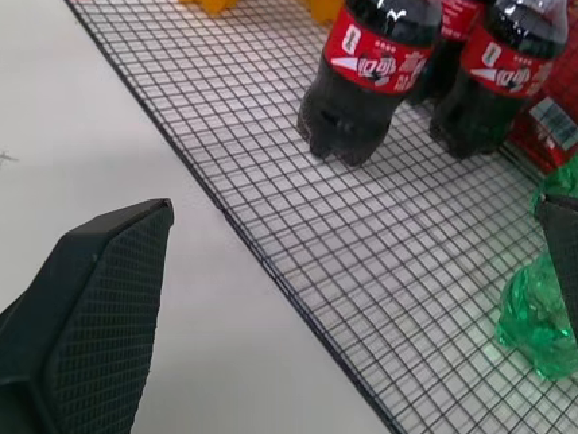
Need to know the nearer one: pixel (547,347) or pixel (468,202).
Pixel (547,347).

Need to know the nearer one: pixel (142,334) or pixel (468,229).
Pixel (142,334).

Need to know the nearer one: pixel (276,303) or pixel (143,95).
Pixel (276,303).

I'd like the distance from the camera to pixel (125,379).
Approximately 8.0 cm.

